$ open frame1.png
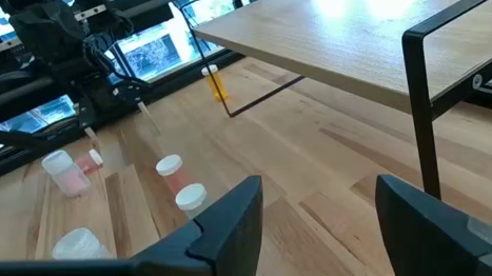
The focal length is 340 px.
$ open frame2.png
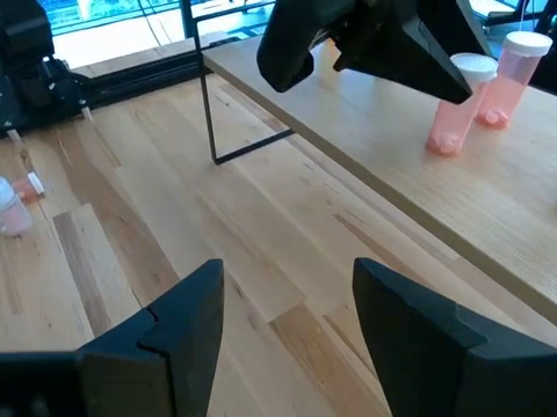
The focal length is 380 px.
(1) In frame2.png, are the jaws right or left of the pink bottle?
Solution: Left.
